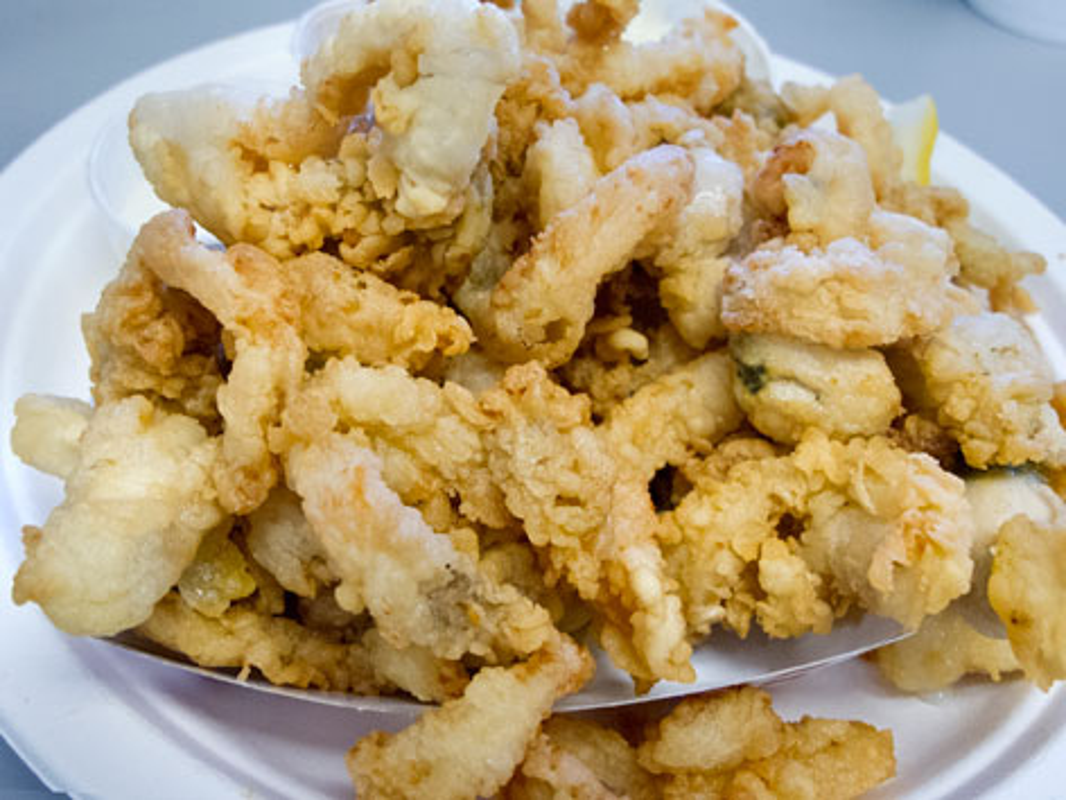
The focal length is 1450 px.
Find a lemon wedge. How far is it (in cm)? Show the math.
Pixel: (915, 136)
Endpoints: (915, 98), (920, 184)
Apparent span = sqrt((920 - 915)**2 + (184 - 98)**2) = 86 px
Physical span ~ 2.3 cm
Distance = focal length * physical span / apparent span = 1450 * 2.3 / 86 = 38.8 cm
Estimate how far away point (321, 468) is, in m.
0.256
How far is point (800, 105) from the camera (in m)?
0.361
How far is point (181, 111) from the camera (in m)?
0.280
